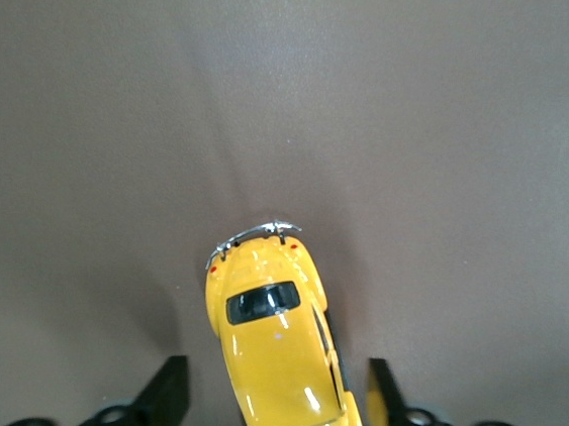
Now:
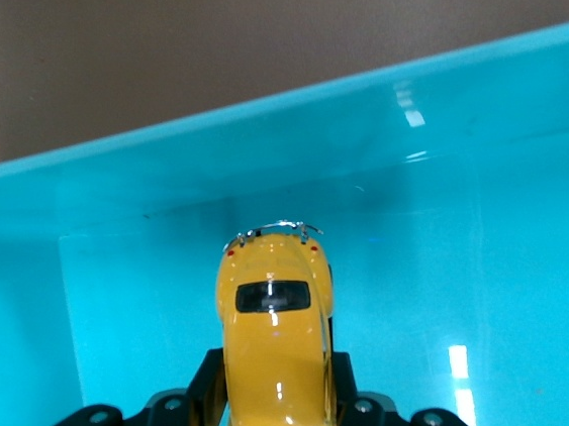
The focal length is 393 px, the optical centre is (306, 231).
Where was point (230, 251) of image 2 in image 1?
moved
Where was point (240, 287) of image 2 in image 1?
moved
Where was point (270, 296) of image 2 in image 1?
moved
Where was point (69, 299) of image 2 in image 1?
out of view
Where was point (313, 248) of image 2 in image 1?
moved
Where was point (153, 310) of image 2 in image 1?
out of view
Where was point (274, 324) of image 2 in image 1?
moved
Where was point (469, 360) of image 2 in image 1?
out of view
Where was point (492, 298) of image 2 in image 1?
out of view
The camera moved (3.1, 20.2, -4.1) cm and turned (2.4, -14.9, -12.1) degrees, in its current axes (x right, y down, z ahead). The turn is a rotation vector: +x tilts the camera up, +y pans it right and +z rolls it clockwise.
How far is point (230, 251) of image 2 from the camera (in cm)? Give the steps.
Same point in image 1: it moved, so can't triangulate
Depth by eye ≈ 15.6 cm
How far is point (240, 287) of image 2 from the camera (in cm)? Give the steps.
Same point in image 1: it moved, so can't triangulate
Depth by eye ≈ 14.5 cm
